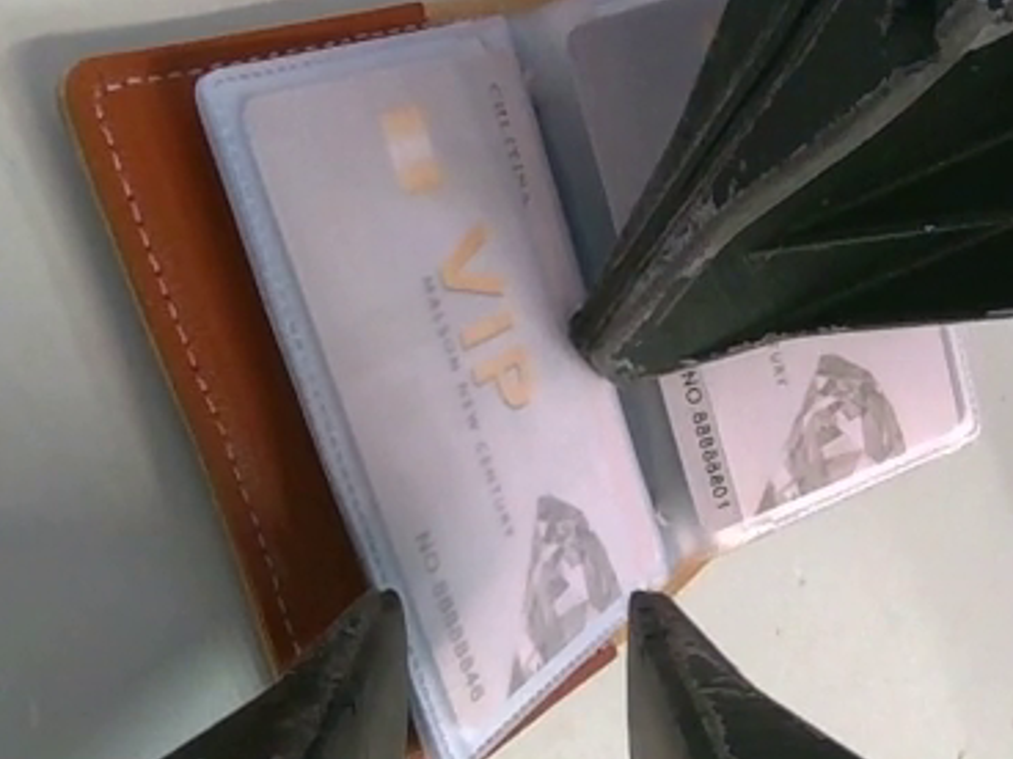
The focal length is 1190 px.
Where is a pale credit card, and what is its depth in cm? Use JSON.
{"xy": [466, 422], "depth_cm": 16.3}
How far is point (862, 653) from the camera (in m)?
0.262
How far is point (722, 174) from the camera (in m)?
0.147
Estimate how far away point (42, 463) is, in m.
0.132
